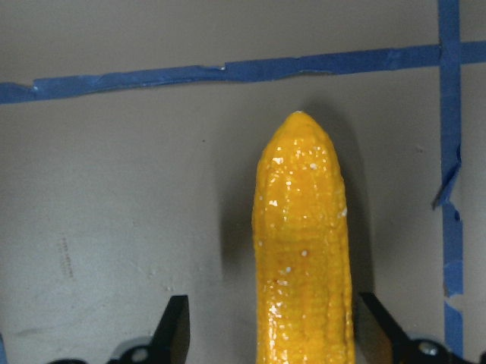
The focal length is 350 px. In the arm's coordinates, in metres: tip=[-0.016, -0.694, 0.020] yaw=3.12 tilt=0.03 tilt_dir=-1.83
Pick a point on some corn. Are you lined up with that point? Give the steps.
Corn: at (299, 206)
Spot straight below the gripper: (271, 311)
Offset right in the image ≈ 0.010 m
Offset up in the image ≈ 0.051 m
Image right, in the arm's axes = (cos(yaw), sin(yaw)) = (cos(3.12), sin(3.12)) = (-1.000, 0.022)
Image up, in the arm's axes = (-sin(yaw), cos(yaw)) = (-0.022, -1.000)
Move = offset right × image right + offset up × image up = 0.010 × (-1.000, 0.022) + 0.051 × (-0.022, -1.000) = (-0.011, -0.051) m
Goal = tip + move = (-0.016, -0.694) + (-0.011, -0.051) = (-0.027, -0.745) m
Distance to move = √((-0.011)² + (-0.051)²) = 0.052 m
Lined up (within 0.02 m)? 0.052 ≥ 0.02, so no
